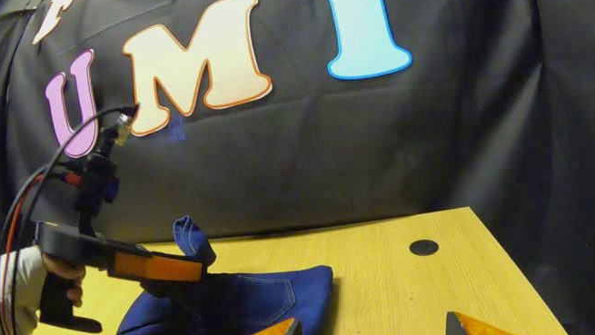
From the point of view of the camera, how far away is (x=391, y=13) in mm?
493

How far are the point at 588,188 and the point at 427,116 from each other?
419 millimetres

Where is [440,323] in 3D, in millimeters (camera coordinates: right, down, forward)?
(176, 232, 290)

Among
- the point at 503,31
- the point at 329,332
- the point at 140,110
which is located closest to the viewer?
the point at 329,332

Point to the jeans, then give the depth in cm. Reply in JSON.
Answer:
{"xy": [278, 290], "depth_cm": 42.5}

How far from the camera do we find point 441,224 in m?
0.533

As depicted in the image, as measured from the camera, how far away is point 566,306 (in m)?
0.429

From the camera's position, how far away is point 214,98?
0.598m

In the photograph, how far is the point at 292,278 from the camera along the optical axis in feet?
1.455

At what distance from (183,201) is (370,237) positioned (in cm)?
46.6

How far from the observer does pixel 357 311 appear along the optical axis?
367 mm

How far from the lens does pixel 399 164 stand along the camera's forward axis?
0.578 metres

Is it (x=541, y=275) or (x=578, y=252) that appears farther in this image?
(x=541, y=275)

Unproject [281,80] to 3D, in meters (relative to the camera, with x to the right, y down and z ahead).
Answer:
(-0.041, -0.202, 0.571)

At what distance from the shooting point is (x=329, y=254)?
0.540m

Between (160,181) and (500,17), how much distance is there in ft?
2.997

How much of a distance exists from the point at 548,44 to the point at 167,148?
92.8 cm

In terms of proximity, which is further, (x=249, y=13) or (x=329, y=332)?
(x=249, y=13)
